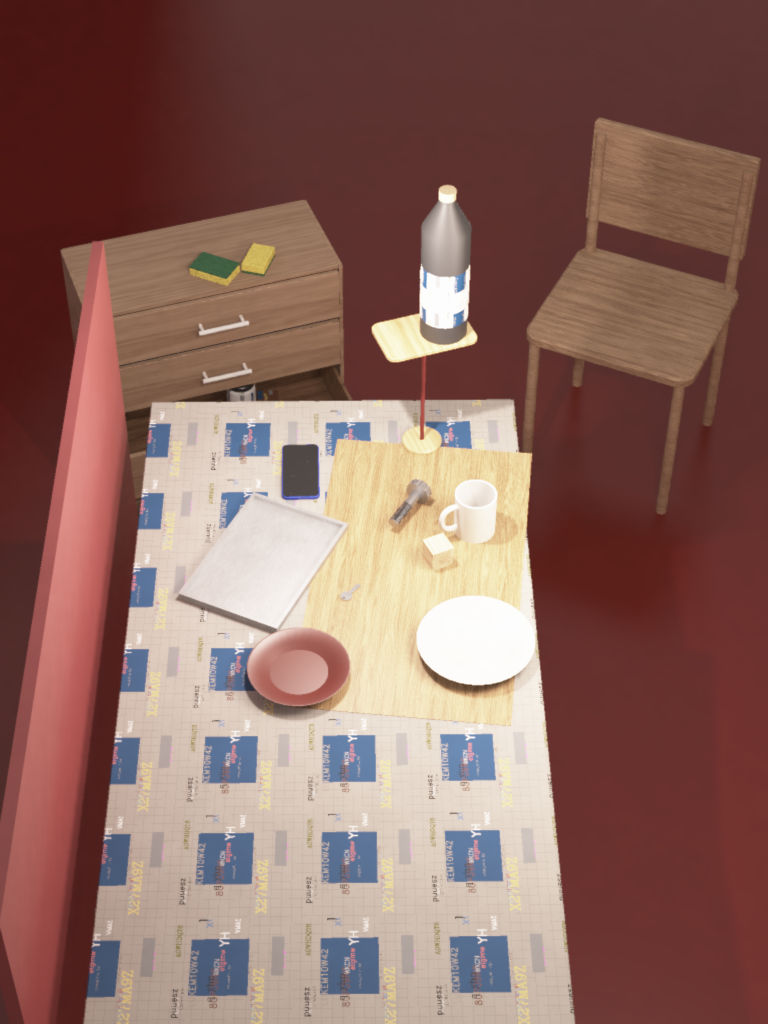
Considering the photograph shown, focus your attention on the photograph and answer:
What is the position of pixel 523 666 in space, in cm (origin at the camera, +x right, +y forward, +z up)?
(24.0, 322.7, -26.5)

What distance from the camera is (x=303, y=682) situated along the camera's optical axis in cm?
322.2

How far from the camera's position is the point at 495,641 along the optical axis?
3.29 meters

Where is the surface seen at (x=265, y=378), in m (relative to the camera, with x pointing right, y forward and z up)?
(-0.288, 4.557, 0.324)

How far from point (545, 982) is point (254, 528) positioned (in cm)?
107.1

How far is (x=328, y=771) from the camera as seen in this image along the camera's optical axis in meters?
3.09

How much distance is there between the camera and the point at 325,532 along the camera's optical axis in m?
3.48

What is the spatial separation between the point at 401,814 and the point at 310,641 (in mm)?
394

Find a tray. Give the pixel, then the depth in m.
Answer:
[264,562], 3.427 m

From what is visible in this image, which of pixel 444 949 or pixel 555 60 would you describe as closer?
pixel 444 949

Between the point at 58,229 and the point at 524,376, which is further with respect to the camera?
the point at 58,229

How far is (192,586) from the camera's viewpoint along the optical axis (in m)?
3.38

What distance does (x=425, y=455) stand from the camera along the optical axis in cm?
363.8

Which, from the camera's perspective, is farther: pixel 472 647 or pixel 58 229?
pixel 58 229

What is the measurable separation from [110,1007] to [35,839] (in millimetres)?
289

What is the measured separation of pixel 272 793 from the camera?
3.06m

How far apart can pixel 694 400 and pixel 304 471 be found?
190.8 centimetres

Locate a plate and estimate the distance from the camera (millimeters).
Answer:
(298, 666), 3248 millimeters

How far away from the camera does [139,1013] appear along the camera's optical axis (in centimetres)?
277.2
